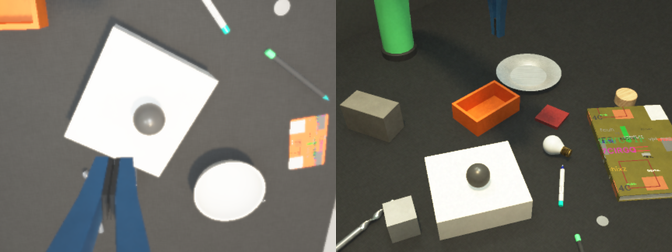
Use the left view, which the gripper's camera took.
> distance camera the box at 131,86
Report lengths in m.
The depth is 0.346 m.
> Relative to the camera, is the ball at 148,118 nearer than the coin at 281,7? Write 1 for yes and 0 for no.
1
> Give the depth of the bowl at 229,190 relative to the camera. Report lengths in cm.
Roughly 48.0 cm from the viewpoint.
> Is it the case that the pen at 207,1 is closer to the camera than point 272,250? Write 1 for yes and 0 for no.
1
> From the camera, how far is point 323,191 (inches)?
Roughly 19.9 in.
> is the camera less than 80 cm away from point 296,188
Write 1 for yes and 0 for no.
1
